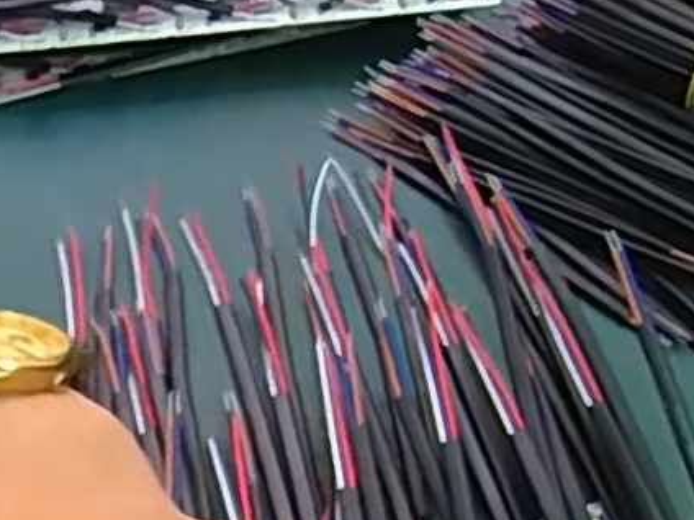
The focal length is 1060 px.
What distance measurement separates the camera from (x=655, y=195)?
316 millimetres

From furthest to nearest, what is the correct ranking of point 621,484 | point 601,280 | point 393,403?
point 601,280
point 393,403
point 621,484

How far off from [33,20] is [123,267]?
0.383ft

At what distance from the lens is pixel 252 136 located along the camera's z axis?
375 mm

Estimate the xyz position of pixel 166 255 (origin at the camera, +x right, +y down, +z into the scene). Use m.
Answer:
(-0.054, -0.001, 0.328)

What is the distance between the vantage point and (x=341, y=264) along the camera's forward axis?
321mm

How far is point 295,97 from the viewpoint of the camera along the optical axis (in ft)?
1.273

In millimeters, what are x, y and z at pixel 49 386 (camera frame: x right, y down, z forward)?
(-61, 26, 226)

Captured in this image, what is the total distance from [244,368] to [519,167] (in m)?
0.111

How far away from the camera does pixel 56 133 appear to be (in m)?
0.389

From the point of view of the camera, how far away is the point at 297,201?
0.338 m

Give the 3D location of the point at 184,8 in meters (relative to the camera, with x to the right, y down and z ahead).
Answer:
(-0.058, -0.090, 0.390)

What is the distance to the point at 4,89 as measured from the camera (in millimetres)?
403

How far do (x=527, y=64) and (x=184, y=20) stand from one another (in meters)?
0.123

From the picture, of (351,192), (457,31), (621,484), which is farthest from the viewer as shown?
(457,31)

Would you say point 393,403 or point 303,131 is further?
point 303,131

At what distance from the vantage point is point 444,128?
34.8cm

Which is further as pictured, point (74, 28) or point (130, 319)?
point (74, 28)

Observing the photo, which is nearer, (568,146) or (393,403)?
(393,403)

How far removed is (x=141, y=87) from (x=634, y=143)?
0.184 meters

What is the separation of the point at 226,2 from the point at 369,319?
0.151 m

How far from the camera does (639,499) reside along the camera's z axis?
247 mm

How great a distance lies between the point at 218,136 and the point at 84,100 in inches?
2.14
